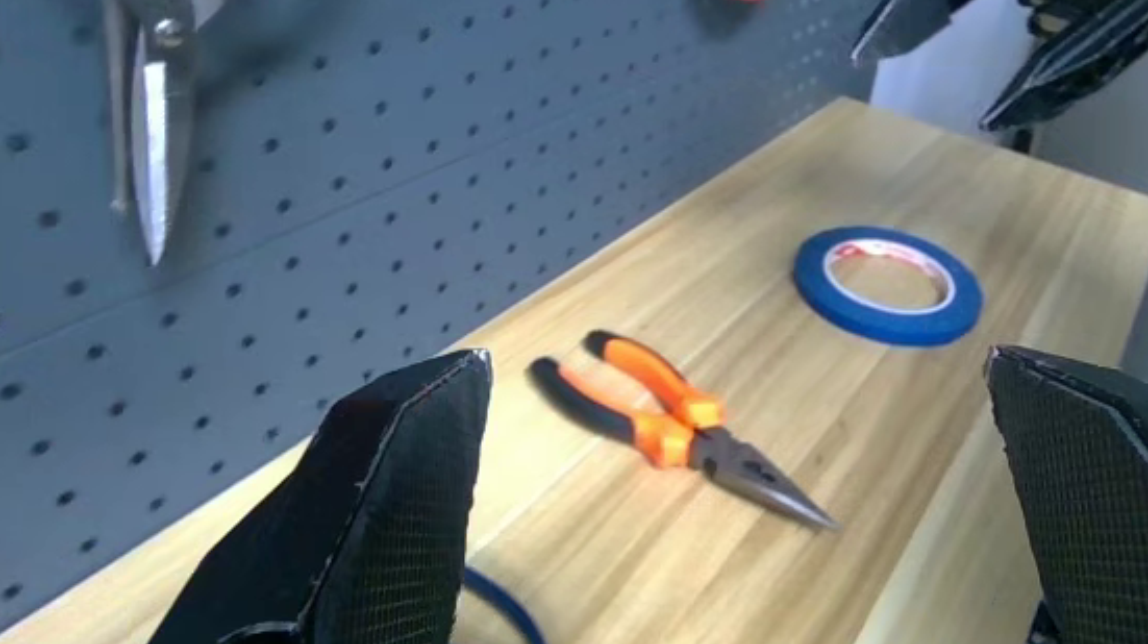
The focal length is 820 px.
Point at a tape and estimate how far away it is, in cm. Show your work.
Position in the image: (899, 326)
Opposite edges: (799, 256), (979, 316)
Apparent span = √((979 - 799)² + (316 - 256)²) = 190 px
Physical span ≈ 10.9 cm
Depth = focal length × physical span / apparent span = 820 × 10.9 / 190 = 47.0 cm
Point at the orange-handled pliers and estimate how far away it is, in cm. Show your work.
Position in the image: (686, 434)
Opposite edges: (672, 466), (712, 394)
Apparent span = √((712 - 672)² + (466 - 394)²) = 82 px
Physical span ≈ 3.8 cm
Depth = focal length × physical span / apparent span = 820 × 3.8 / 82 = 38.0 cm
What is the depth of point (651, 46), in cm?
45.5
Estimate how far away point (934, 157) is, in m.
0.656
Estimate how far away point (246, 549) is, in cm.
6.4
